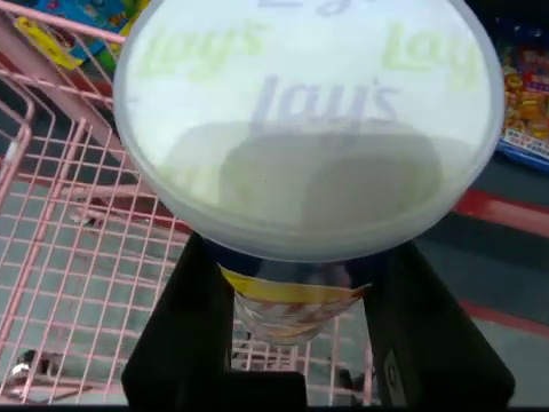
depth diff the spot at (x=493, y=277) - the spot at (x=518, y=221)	0.367 metres
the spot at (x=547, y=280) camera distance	0.889 metres
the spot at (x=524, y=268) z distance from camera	0.888 metres
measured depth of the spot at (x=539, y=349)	0.877 metres
